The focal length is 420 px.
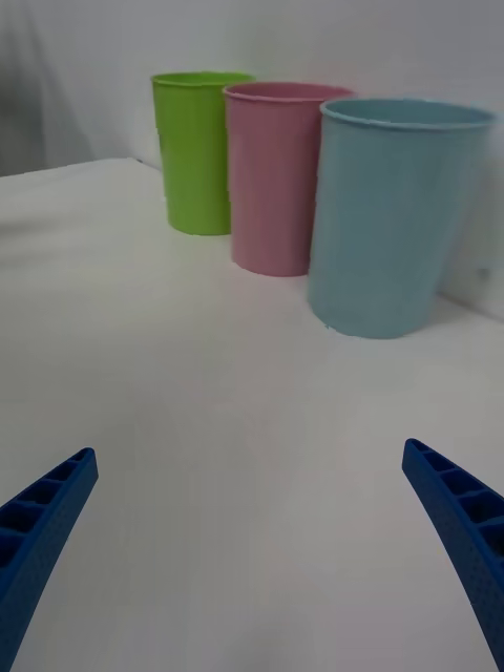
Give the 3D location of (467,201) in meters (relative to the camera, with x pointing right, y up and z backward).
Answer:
(0.216, 0.136, -0.401)

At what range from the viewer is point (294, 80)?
0.61 meters

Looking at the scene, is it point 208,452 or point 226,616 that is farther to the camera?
point 208,452

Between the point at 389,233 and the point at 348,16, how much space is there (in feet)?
1.07

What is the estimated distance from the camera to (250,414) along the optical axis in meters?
0.38

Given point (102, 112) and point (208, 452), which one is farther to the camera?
point (102, 112)

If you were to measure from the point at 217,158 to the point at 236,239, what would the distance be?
0.13 meters

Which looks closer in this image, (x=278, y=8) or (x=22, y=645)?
(x=22, y=645)

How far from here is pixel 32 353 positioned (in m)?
0.44

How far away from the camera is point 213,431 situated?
0.36 meters

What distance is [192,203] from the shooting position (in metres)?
0.66

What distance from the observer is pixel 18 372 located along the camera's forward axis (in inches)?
16.39

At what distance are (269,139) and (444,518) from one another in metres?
0.46

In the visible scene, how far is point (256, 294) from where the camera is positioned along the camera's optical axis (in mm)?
544

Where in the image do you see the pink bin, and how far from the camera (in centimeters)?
(278, 179), 50.0 centimeters

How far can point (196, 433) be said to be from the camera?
0.36 metres

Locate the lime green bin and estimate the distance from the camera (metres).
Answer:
(195,153), 0.612 metres

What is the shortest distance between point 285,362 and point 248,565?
0.21 metres

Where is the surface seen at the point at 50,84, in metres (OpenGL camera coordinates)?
(-0.638, 0.827, -1.322)
